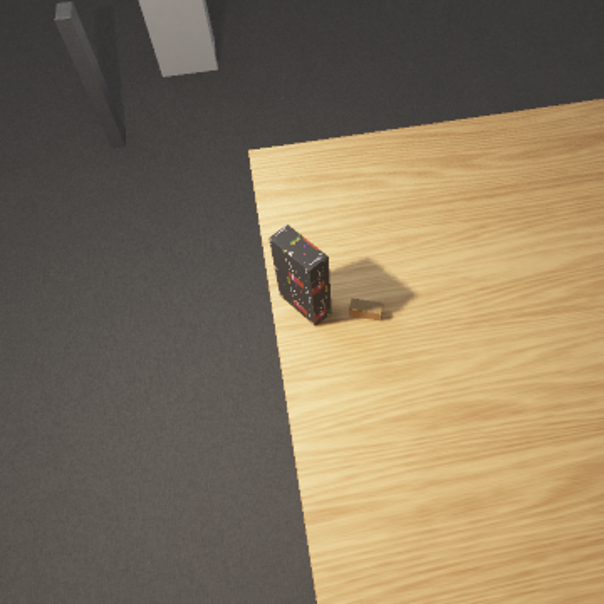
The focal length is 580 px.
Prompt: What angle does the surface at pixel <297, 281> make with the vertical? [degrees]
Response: 0°.

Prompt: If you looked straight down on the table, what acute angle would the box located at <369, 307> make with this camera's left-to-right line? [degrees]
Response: 13°.

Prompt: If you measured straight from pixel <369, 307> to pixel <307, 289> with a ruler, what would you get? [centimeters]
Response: 13.2cm.

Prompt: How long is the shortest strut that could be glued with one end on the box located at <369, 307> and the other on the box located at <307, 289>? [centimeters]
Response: 3.1cm.

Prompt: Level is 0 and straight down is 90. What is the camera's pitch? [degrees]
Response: 56°.

